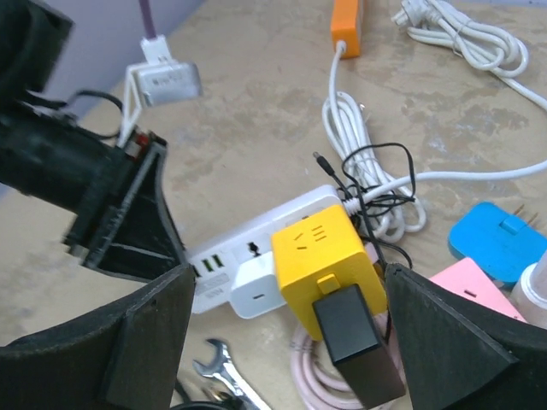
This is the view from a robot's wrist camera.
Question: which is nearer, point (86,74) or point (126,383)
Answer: Point (126,383), I think.

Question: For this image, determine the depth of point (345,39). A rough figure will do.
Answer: I'd say 46 cm.

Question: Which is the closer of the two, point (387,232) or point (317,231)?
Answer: It's point (317,231).

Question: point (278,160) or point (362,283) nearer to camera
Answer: Point (362,283) sits closer.

